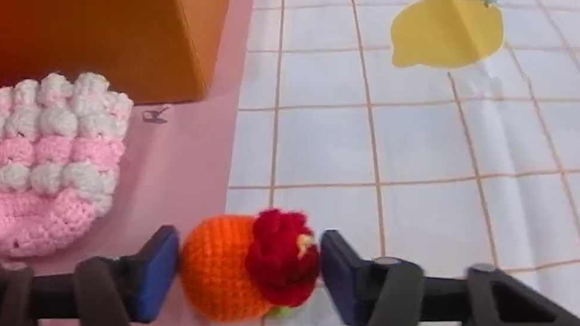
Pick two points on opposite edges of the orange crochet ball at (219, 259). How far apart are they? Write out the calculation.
True span ≈ 3.4 cm
Edges: (211, 218), (233, 322)
Span in pixels = sqrt((233 - 211)^2 + (322 - 218)^2) = 106 px
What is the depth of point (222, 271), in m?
0.13
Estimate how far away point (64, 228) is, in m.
0.18
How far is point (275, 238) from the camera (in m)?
0.13
